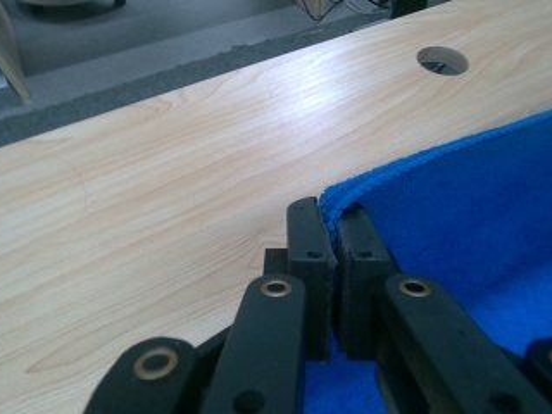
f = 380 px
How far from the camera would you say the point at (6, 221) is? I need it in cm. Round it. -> 25 cm
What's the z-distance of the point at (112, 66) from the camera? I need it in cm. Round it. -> 135 cm
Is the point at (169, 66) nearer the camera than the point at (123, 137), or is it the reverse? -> The point at (123, 137)
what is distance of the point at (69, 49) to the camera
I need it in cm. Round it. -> 142 cm
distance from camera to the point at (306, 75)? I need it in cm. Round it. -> 34 cm
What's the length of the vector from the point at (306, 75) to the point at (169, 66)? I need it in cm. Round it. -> 115 cm
